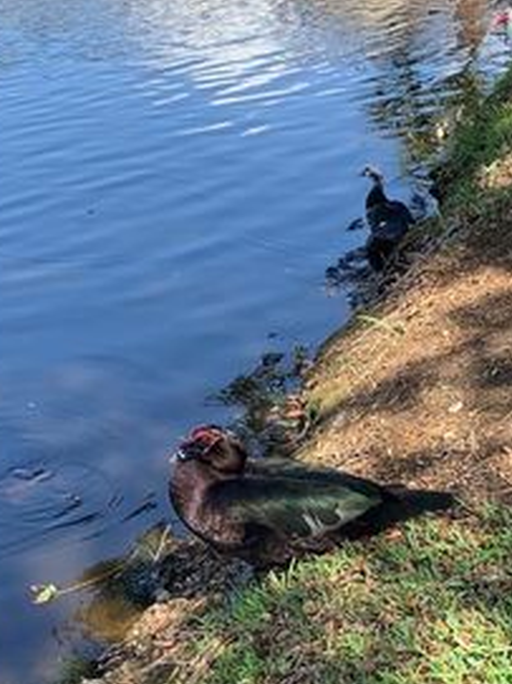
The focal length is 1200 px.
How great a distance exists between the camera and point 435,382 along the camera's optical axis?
488 cm

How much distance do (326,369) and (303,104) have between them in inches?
266

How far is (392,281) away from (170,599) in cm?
329

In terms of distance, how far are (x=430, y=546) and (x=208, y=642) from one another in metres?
0.79

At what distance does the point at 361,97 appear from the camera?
41.4 ft

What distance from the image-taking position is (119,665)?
4.30 meters

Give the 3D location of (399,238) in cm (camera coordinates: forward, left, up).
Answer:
(796, -94, 67)

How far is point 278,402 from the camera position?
639 cm

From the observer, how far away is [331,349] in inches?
258

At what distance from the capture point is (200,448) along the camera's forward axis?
415 cm

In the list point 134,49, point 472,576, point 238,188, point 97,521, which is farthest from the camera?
point 134,49

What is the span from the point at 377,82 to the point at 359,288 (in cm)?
574

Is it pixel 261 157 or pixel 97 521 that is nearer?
pixel 97 521

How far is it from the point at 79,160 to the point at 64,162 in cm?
14

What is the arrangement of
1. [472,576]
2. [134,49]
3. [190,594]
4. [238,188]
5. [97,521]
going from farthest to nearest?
[134,49] → [238,188] → [97,521] → [190,594] → [472,576]

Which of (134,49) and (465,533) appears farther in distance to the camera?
(134,49)

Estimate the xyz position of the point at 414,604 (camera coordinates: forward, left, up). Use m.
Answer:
(3.51, -0.47, -0.78)

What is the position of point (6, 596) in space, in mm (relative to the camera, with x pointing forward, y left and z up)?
(5171, 1084, -1107)

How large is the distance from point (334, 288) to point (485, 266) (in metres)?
2.29

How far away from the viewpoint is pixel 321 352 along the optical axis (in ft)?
22.5

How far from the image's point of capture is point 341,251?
877cm

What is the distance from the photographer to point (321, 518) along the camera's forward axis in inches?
153

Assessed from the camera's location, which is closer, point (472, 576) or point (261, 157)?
point (472, 576)
